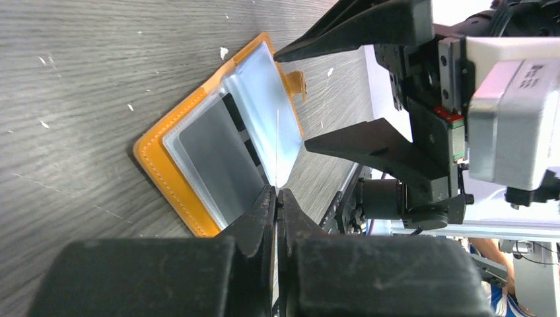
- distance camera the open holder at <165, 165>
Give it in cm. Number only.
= 13.9
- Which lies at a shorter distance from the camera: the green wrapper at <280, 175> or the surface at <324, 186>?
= Not in view
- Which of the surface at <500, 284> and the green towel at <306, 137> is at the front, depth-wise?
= Green towel not visible
